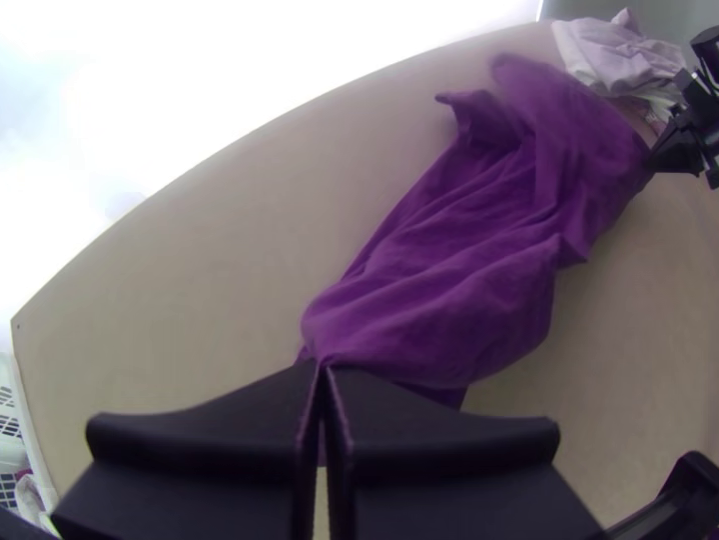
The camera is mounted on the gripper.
Which is nearer to us in this shot, the surface at x=39, y=303 or the surface at x=493, y=475? Answer in JSON.
Answer: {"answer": "surface at x=493, y=475"}
How far do you reckon the surface at x=209, y=175 is from the surface at x=221, y=345? Answer in centimetres. Roughly is fine. Answer in JSON.
Answer: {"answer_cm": 21}
Tell me the distance between the camera and the surface at x=375, y=78. Answer in centimetres. Roughly is fine. Answer in JSON.
Answer: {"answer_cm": 43}
